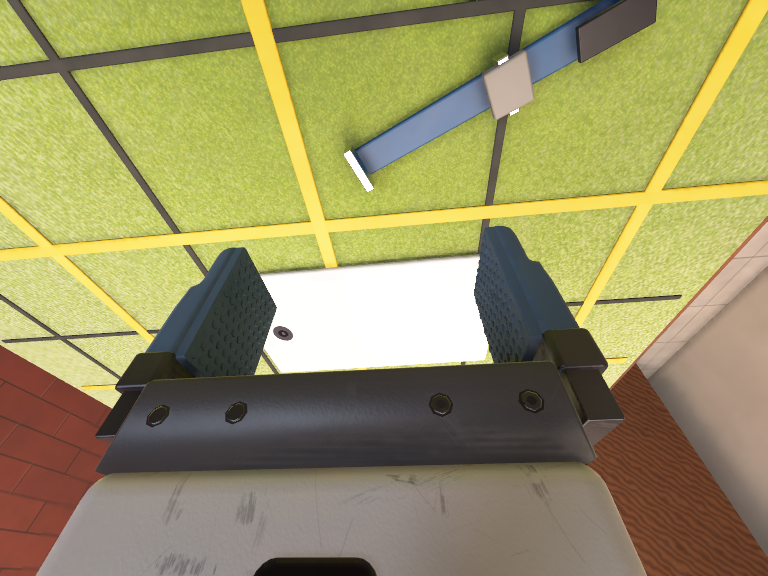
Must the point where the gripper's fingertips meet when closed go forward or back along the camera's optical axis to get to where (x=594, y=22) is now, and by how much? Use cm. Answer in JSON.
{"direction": "forward", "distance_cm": 6.4}

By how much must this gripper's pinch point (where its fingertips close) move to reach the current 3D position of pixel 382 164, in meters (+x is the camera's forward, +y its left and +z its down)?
(0.143, -0.006, -0.106)

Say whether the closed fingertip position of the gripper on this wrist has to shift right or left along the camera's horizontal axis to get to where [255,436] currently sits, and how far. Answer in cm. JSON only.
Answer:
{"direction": "left", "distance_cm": 1.9}

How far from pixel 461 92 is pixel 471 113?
18 mm

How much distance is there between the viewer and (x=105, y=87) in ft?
0.776

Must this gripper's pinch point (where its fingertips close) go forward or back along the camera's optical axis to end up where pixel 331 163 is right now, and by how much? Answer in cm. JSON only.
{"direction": "forward", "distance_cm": 14.8}

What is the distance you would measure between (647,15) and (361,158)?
214 millimetres

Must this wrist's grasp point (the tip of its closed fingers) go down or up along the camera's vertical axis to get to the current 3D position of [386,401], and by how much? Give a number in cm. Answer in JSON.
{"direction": "down", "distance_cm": 3.1}

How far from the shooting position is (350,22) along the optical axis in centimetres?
20.8

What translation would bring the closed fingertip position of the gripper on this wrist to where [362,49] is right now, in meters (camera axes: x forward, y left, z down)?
(0.089, 0.009, -0.169)

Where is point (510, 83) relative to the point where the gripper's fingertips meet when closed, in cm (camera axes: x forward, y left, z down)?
(8.4, -9.8, -14.0)

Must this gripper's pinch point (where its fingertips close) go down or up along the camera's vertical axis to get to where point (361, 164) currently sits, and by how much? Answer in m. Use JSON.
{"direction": "up", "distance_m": 0.102}

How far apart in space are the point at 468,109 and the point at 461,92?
1.4cm

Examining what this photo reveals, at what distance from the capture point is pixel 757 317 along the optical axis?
138.1 centimetres

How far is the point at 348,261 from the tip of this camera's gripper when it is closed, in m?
0.236

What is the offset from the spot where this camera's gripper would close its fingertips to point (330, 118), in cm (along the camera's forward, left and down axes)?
(12.1, 3.8, -13.6)

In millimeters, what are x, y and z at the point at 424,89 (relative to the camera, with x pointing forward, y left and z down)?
(238, -32, -158)

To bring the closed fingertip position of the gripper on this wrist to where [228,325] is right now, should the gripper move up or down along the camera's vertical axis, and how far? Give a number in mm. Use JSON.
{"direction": "down", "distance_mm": 20}

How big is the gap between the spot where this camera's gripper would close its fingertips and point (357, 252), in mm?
227

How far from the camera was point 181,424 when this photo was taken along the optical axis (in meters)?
0.063
